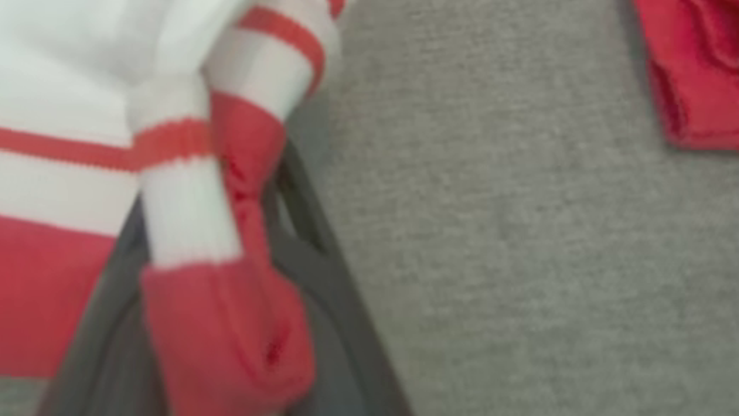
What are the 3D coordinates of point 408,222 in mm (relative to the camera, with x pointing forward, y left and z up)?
(141, -7, -3)

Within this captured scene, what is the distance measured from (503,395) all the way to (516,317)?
0.014 metres

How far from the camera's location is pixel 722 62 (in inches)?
5.52

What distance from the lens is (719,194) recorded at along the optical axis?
146 millimetres

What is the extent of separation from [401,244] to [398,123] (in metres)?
0.026

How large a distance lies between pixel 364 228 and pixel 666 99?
64 millimetres

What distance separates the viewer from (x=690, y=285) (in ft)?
0.460

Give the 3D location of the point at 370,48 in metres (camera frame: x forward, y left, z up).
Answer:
(0.155, 0.000, 0.035)

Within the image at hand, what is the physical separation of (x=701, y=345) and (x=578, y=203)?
0.102 ft

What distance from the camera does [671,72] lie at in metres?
0.143

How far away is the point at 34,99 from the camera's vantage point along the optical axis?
0.375 feet

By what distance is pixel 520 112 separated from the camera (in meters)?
0.150

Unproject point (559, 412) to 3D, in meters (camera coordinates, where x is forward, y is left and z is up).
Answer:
(0.133, -0.032, -0.034)

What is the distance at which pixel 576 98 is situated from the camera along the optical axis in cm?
15.1

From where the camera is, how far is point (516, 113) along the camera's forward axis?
0.150m

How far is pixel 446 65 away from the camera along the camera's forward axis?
15.3 centimetres

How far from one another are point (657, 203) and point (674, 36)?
0.033 meters
